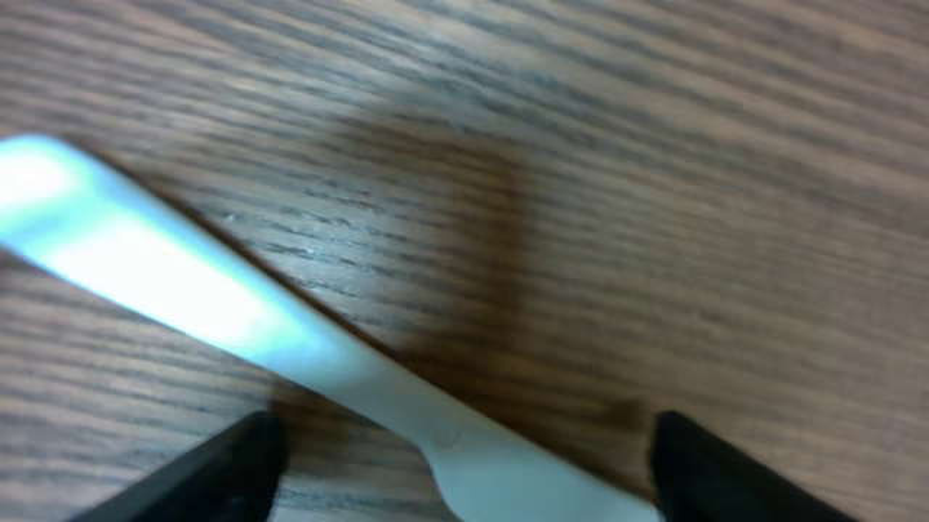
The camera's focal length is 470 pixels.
Query: how much further forward from the fingertips to the white plastic utensil seen at (x=84, y=224)
Report lengths in centimeters. Digits only.
Result: 1.1
Query: Determine whether the gripper is lined up with the white plastic utensil seen at (x=84, y=224) to a tolerance of 3.4 centimeters.
Result: no
